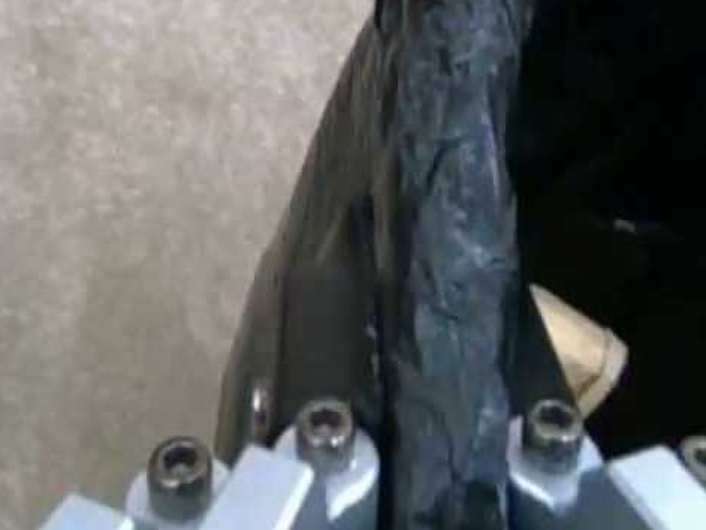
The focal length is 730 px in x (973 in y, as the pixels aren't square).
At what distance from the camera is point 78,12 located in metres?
0.506

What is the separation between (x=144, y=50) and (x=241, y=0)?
107mm

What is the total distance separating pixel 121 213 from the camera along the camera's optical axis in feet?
1.530

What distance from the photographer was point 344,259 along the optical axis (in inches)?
4.44

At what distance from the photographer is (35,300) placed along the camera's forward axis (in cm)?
41.4

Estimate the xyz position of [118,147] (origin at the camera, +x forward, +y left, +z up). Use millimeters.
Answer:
(483, 155, 59)

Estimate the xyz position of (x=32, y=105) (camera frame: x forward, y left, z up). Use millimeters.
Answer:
(459, 204, 76)

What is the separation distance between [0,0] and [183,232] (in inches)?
6.56

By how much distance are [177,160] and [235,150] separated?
0.048 meters

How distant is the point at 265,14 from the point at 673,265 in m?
0.446

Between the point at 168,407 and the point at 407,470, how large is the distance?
1.205 ft

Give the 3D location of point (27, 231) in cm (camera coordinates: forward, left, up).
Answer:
(42.7, 19.2, 1.5)

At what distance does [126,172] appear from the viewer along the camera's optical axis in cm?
47.9

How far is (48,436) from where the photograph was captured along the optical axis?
391mm

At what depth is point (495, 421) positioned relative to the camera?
0.092m

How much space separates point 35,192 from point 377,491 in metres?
0.403

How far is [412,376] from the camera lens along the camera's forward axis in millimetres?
92

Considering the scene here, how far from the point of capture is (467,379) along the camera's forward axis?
93 mm
